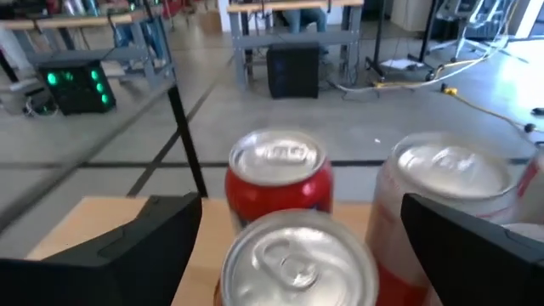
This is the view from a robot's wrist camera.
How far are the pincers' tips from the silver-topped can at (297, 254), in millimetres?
Approx. 20 mm

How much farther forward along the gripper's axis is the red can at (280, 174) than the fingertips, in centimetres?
Approx. 3.5 cm

